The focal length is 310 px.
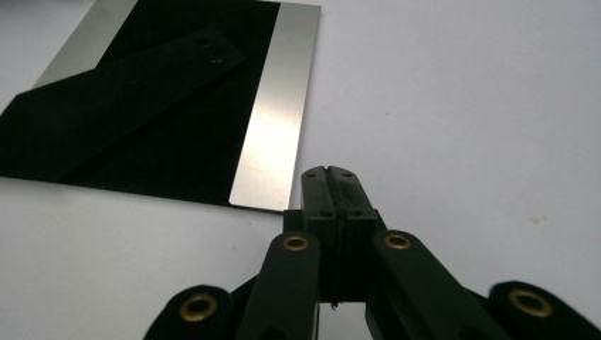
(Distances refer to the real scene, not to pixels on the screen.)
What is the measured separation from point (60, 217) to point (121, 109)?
0.208 feet

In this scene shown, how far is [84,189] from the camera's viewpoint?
150 millimetres

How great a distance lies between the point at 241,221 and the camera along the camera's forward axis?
146 mm

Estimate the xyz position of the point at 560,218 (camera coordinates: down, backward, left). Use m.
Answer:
(0.025, -0.153, -0.130)

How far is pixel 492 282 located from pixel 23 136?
243 mm

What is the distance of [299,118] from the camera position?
0.175 meters

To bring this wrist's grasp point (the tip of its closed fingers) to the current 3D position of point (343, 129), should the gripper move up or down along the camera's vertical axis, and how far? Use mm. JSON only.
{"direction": "up", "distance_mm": 29}

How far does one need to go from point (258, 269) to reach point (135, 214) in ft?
0.213

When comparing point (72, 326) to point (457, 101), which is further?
point (457, 101)

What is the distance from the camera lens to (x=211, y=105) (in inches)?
6.91

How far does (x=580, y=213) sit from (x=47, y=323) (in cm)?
24.8

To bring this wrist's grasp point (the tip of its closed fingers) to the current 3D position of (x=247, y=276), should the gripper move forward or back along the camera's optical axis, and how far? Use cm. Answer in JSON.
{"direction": "forward", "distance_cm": 2.2}

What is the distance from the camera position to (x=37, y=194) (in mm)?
148

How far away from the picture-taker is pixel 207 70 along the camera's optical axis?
18.8 cm

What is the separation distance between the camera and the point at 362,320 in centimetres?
12.8

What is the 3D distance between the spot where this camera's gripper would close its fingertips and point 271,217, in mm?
44

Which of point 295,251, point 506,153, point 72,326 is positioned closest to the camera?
point 295,251

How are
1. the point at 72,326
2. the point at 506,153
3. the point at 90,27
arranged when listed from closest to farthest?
1. the point at 72,326
2. the point at 506,153
3. the point at 90,27

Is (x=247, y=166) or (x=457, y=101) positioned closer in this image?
(x=247, y=166)

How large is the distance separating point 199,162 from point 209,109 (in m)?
0.034

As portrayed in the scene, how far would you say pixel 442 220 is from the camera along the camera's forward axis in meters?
0.150

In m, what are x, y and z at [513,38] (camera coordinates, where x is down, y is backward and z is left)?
(-0.093, -0.216, -0.151)

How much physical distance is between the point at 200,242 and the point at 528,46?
0.248m

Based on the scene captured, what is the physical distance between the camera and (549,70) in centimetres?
20.3

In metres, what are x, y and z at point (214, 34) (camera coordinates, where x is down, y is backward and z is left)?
(-0.089, -0.202, 0.056)

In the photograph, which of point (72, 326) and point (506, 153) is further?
point (506, 153)

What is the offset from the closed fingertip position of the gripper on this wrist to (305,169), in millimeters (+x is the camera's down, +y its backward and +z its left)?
(-7, -48, 6)
